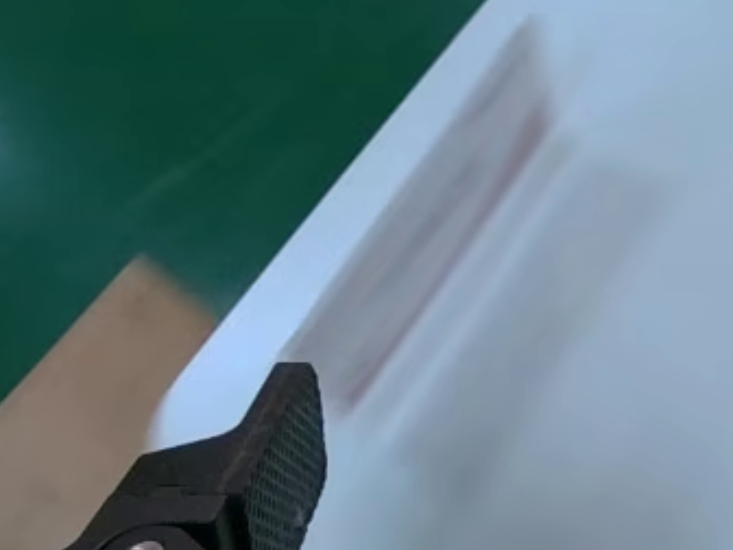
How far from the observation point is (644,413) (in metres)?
0.403

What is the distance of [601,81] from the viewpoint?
1.468 ft

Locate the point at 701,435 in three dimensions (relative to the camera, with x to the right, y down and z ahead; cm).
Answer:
(14.7, 7.1, 39.7)

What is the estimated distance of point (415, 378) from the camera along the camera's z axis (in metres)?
0.423

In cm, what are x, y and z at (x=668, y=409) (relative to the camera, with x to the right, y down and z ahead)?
(13.3, 5.9, 40.2)

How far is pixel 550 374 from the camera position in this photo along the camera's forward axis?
41.5 centimetres

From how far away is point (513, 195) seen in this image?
0.438m

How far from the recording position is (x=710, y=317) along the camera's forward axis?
0.411 metres

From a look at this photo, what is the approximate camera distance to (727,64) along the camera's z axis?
17.34 inches

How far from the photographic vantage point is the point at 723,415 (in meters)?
0.398

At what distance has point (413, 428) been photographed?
1.369 feet

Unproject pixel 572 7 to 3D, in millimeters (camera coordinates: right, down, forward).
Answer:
(100, -130, 459)
